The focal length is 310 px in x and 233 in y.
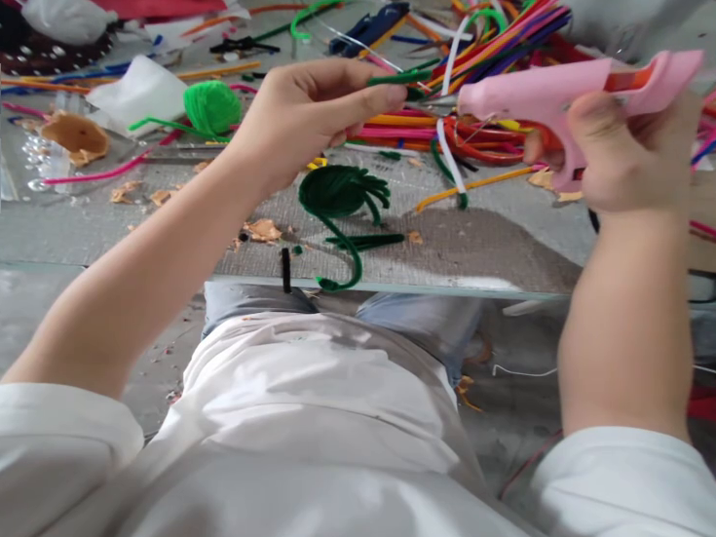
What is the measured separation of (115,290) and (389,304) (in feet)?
1.422

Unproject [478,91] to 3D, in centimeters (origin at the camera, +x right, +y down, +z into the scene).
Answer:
(6.9, -13.7, 19.5)

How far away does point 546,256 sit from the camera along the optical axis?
307 mm

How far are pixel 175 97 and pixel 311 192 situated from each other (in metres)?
0.248

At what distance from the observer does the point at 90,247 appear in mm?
250

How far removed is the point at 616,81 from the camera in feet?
0.582

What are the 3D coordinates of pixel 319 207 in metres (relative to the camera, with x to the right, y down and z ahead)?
(-0.032, -0.065, 0.249)

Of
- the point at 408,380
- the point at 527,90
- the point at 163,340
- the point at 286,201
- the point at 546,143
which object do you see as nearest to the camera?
the point at 527,90

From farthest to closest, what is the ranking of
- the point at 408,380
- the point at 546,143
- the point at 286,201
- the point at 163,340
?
the point at 163,340, the point at 408,380, the point at 286,201, the point at 546,143

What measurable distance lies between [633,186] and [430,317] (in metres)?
0.360

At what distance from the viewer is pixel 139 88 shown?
33.1 centimetres

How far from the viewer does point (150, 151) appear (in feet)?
0.997

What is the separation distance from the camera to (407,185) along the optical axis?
331 mm

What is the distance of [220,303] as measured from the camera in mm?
498

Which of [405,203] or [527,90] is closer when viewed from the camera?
[527,90]

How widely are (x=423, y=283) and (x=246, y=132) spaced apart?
199mm

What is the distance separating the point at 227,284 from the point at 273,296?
8.3 centimetres

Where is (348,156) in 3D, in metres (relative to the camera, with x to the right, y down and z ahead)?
(-0.012, -0.160, 0.341)

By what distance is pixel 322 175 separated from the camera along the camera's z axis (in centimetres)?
25.6

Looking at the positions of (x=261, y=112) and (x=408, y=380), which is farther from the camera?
(x=408, y=380)

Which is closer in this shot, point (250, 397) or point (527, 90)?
point (527, 90)

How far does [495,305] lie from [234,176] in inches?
50.78

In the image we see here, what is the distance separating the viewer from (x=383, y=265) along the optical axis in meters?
0.276
